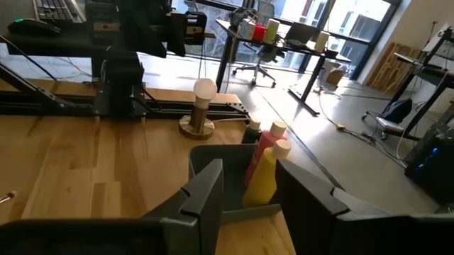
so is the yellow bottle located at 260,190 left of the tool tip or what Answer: No.
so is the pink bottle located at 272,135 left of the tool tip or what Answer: No.
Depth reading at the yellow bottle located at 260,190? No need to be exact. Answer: Approximately 41 cm.
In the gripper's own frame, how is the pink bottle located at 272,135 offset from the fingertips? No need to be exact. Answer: 7 cm to the right, then 11 cm down, then 31 cm forward.
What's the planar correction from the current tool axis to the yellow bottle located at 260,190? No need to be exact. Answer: 4 cm to the right, then 20 cm down.
